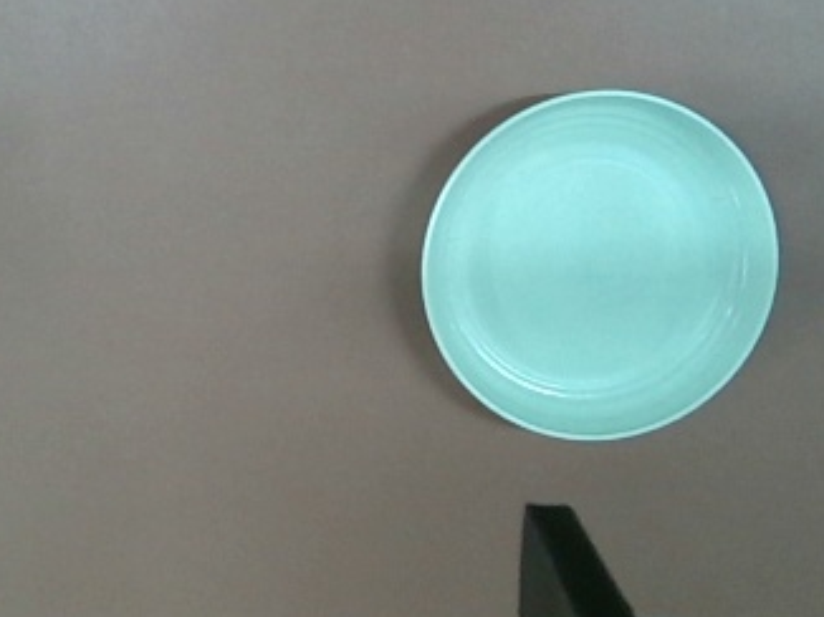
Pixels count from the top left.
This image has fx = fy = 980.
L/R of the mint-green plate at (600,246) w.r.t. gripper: right
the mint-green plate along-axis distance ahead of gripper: 40cm
